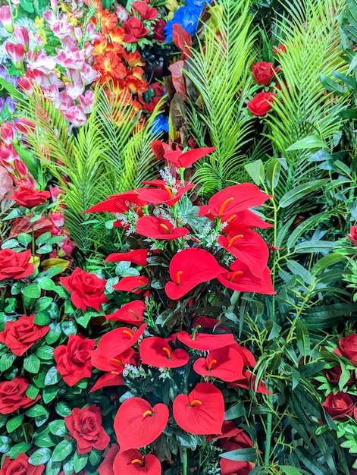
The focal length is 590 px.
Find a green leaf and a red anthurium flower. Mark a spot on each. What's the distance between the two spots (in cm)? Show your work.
Green leaf: at (300, 192), depth ~ 96.5 cm
Red anthurium flower: at (236, 200), depth ~ 87.3 cm
Difference in the image plane ~ 11.5 cm
Depth difference = 96.5 - 87.3 = 9.2 cm
Straight-line distance = sqrt(difference in the image plane**2 + depth difference**2) = sqrt(11.5**2 + 9.2**2) = 14.7 cm
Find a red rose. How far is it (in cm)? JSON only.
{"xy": [74, 359], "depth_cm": 101.0}
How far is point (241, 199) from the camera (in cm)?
87.2
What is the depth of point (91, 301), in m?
1.026
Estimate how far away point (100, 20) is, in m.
1.297
